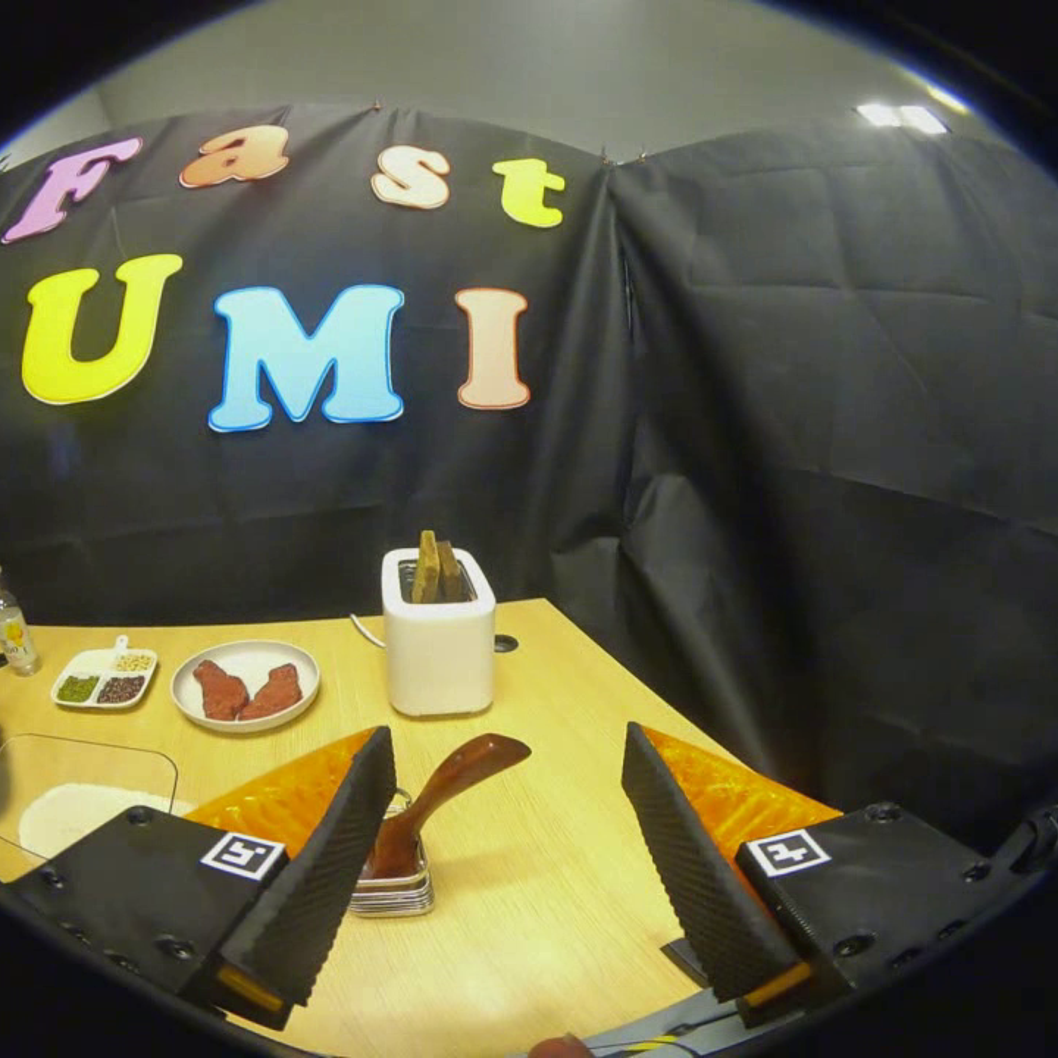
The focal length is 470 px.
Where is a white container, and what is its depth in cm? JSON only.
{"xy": [441, 656], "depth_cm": 48.8}
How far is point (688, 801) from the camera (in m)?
0.090
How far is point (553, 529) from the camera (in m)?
1.102
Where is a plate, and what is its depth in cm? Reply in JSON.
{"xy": [252, 656], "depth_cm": 57.8}
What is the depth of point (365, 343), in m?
0.813
